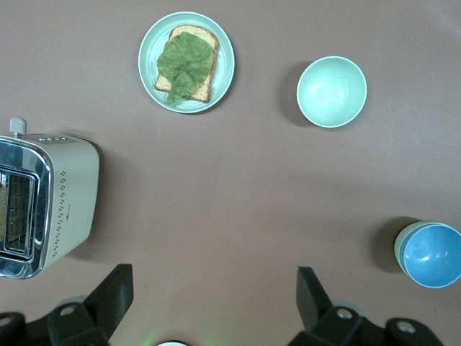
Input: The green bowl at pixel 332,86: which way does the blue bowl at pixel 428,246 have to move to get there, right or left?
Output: left
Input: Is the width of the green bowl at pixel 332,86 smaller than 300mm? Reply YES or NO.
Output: YES
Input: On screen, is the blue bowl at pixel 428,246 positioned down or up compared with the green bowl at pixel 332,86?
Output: down
